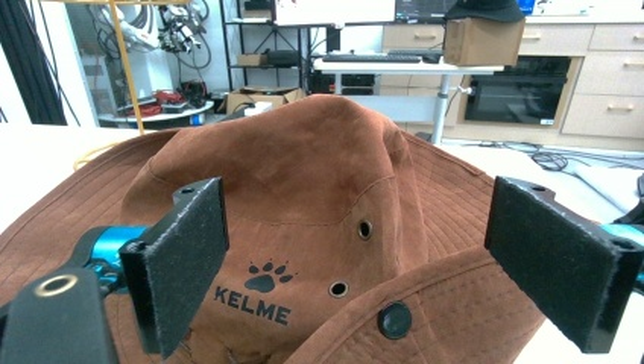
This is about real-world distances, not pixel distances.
distance the point at (140, 88) to the point at (609, 76) - 3.6 meters
distance the point at (553, 105) to the point at (561, 270) - 2.9 meters
distance the point at (205, 87) to the point at (73, 243) - 3.5 meters
the point at (73, 243) depth - 0.2 meters
the point at (248, 31) range from camera - 3.4 meters
the point at (140, 88) depth - 2.9 meters
